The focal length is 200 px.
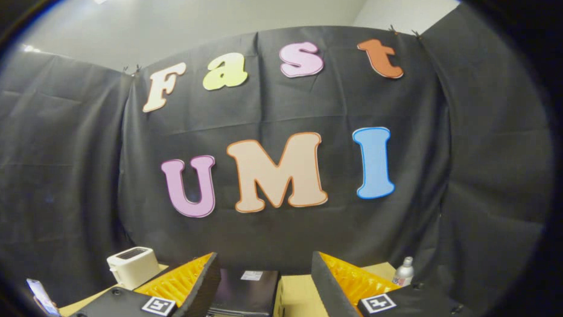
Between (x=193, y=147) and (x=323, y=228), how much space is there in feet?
2.22

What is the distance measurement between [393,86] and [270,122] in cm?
59.1

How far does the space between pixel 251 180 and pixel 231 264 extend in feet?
1.49

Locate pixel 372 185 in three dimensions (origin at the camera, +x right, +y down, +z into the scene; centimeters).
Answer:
(35.1, 11.0, 70.2)

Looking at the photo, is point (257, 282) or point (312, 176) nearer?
point (257, 282)

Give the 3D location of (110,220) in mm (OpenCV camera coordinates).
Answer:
(-901, 345, 699)

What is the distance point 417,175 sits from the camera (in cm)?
68.1

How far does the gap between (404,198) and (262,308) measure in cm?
69.2

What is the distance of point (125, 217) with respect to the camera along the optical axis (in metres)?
0.80

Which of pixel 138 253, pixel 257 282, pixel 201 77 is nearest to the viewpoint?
pixel 257 282

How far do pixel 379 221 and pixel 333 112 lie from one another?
53.6 cm

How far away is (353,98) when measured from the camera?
749 mm

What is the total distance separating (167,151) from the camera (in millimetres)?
843

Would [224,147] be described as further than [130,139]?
No

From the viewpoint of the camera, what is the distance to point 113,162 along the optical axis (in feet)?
2.64

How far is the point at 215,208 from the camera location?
2.543 ft

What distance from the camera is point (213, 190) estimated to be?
78.2cm

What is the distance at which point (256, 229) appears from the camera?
2.437ft

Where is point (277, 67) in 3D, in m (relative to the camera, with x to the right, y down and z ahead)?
(-0.013, -0.477, 0.811)

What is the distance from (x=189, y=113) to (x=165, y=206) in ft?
1.74

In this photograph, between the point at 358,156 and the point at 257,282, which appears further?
the point at 358,156

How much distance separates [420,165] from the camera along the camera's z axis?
0.68 m

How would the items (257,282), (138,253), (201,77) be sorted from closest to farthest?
(257,282), (138,253), (201,77)
